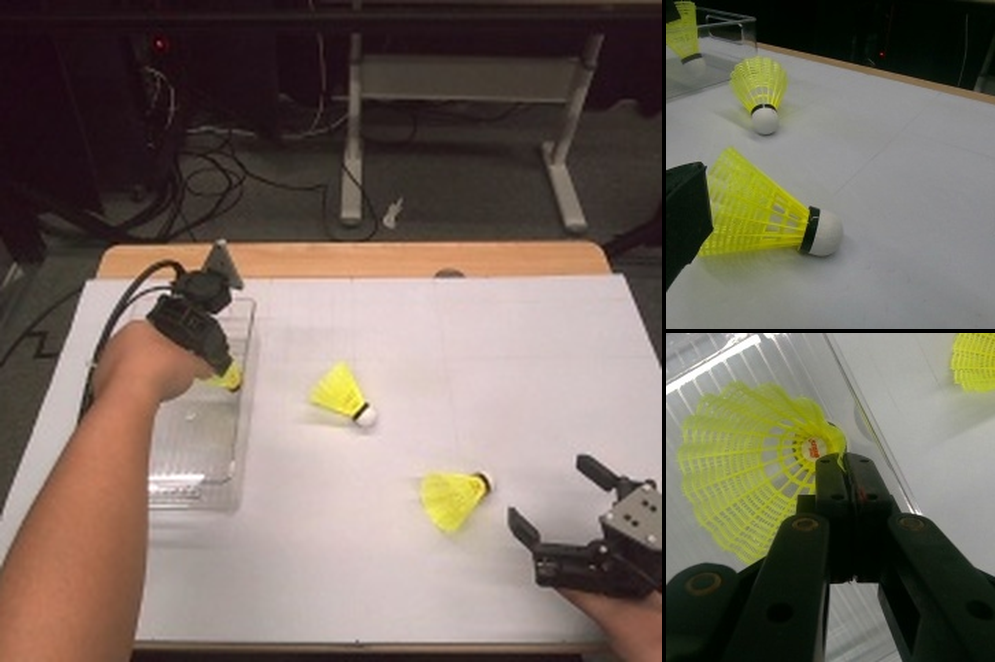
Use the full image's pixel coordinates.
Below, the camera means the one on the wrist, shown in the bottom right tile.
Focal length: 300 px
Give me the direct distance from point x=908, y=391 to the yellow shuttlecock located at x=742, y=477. Roughly 11.3cm.
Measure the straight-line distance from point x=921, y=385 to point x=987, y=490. Roughly 8.2cm.
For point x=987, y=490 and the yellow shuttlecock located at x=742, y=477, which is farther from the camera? Point x=987, y=490.
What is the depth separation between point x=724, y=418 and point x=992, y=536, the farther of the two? Roughly 4.5cm.
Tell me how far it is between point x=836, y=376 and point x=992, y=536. Roughly 14.9cm.
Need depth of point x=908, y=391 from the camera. Roughly 18.4cm.
